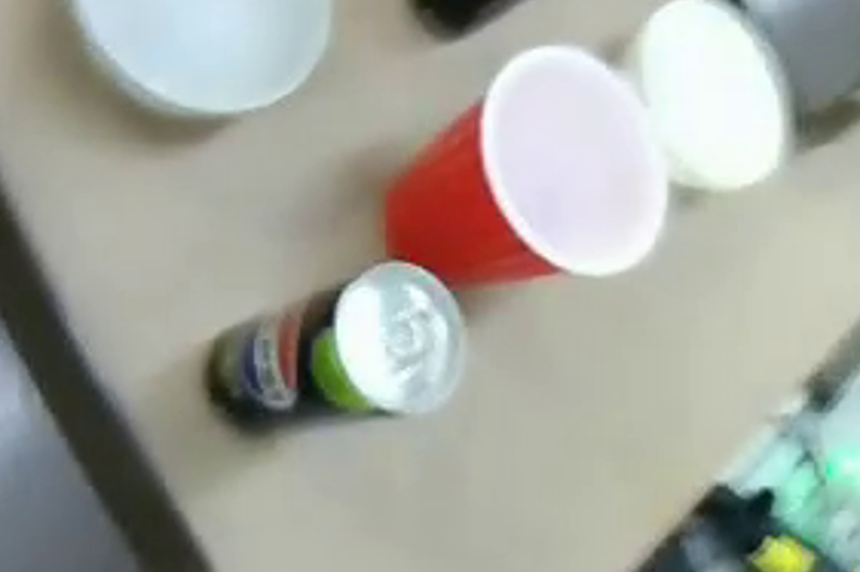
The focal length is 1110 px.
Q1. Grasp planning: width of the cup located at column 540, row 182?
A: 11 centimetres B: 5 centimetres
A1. A

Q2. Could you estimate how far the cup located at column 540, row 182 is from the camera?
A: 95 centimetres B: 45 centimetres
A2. B

